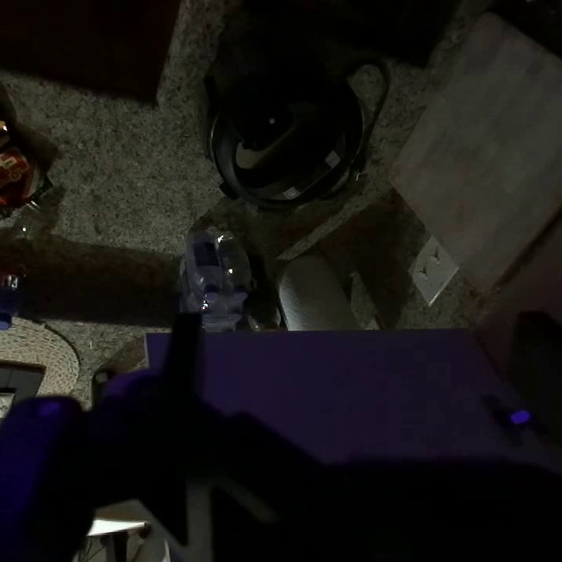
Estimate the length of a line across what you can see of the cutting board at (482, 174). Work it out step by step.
Real span ≈ 36.4 cm
Opposite edges: (438, 239), (561, 60)
Span in pixels = √((561 − 438)² + (239 − 60)²) = 217 px
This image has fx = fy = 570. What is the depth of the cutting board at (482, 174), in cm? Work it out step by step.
Depth = focal length × real span ÷ span in pixels = 570 × 36.4 ÷ 217 = 95.6 cm
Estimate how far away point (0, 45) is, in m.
0.963
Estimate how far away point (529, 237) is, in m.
0.942
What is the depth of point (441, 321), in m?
1.191
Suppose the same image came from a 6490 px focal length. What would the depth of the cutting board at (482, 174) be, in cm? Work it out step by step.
Depth = focal length × real span ÷ span in pixels = 6490 × 36.4 ÷ 217 = 1088.6 cm
